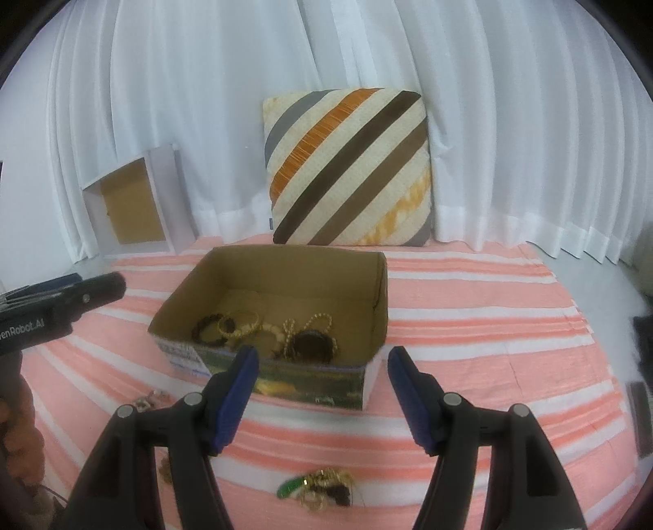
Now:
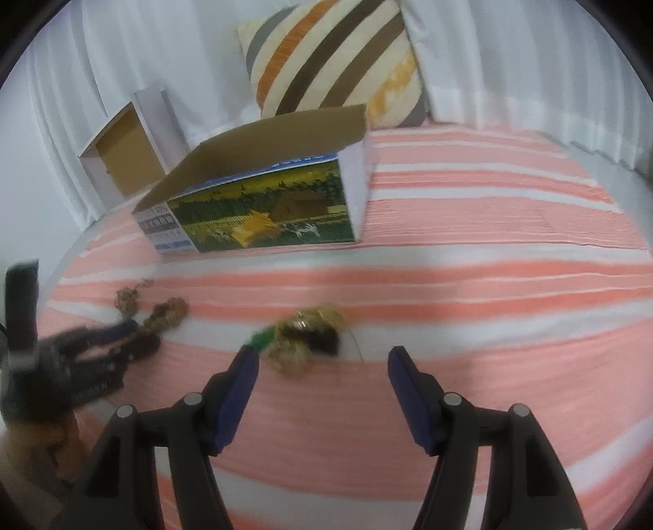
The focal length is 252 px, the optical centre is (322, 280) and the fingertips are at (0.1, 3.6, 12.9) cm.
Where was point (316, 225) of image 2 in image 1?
[334, 399]
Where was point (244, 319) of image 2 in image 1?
[271, 466]
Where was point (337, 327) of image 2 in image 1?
[349, 485]
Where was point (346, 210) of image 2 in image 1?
[361, 396]
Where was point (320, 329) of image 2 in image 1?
[337, 486]
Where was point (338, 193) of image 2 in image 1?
[359, 388]
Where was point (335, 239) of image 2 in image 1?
[347, 407]
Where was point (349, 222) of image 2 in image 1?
[361, 402]
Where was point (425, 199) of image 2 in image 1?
[422, 362]
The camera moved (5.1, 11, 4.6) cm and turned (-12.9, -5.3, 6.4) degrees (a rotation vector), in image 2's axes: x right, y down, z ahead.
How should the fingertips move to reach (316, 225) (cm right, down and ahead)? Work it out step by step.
In image 1: (334, 399)
Lens distortion: too large to triangulate
Estimated depth: about 21.0 cm
Right of the camera = (x - centre x) * depth / focal length = (316 - 322) * 21.0 / 252 = -0.5 cm
Down from the camera = (y - centre y) * depth / focal length = (225 - 280) * 21.0 / 252 = -4.6 cm
From the fingertips = (right, down, depth) - fingertips = (-0.5, -4.6, 21.0) - (0.1, 3.6, 12.9) = (-0.6, -8.2, 8.1) cm
Between the fingers? no
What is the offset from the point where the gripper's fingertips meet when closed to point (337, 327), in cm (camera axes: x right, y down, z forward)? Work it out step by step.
In image 1: (349, 485)
Lens distortion: too large to triangulate
Estimated depth: about 15.7 cm
Right of the camera = (x - centre x) * depth / focal length = (337 - 322) * 15.7 / 252 = 0.9 cm
Down from the camera = (y - centre y) * depth / focal length = (327 - 280) * 15.7 / 252 = 2.9 cm
From the fingertips = (right, down, depth) - fingertips = (0.9, 2.9, 15.7) - (0.1, 3.6, 12.9) = (0.8, -0.7, 2.8) cm
Between the fingers? no
